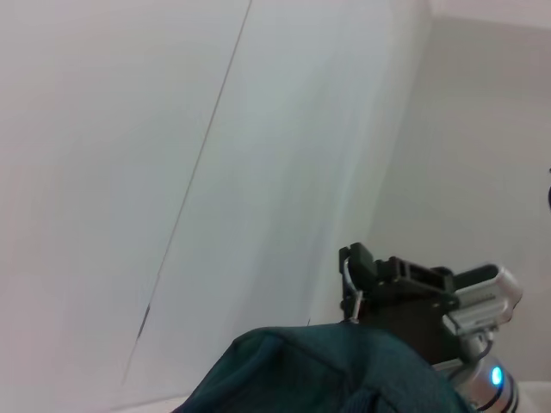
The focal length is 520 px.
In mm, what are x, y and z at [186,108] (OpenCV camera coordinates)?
(-99, -119, 625)

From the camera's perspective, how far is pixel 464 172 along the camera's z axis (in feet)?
5.100

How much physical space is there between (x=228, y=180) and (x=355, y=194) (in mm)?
668

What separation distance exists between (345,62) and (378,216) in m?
0.661

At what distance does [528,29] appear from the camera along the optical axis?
61.66 inches

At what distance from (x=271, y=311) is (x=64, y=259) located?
59.7cm

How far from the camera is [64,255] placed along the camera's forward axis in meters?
0.520

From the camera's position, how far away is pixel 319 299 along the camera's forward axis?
1335mm

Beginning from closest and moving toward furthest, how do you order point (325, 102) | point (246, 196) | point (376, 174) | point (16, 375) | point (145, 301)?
point (16, 375)
point (145, 301)
point (246, 196)
point (325, 102)
point (376, 174)

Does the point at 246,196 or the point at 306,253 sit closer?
the point at 246,196

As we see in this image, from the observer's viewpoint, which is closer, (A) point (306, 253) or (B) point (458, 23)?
(A) point (306, 253)

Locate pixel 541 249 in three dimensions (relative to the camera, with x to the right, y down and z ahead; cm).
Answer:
(75.5, 11.2, 147.2)

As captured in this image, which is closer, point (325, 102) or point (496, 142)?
point (325, 102)

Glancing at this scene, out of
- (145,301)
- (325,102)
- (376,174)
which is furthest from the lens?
(376,174)

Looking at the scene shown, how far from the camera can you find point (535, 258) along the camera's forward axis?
58.01 inches

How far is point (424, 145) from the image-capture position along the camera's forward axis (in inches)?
62.76

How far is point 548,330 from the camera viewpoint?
4.720 ft

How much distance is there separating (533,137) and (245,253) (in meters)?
1.055

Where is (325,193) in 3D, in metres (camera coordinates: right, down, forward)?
(0.121, -0.035, 1.152)

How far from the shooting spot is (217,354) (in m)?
0.891

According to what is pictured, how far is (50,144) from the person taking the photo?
46.5 centimetres

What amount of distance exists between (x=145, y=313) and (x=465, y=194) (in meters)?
1.149

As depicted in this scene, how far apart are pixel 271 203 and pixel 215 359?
0.282m
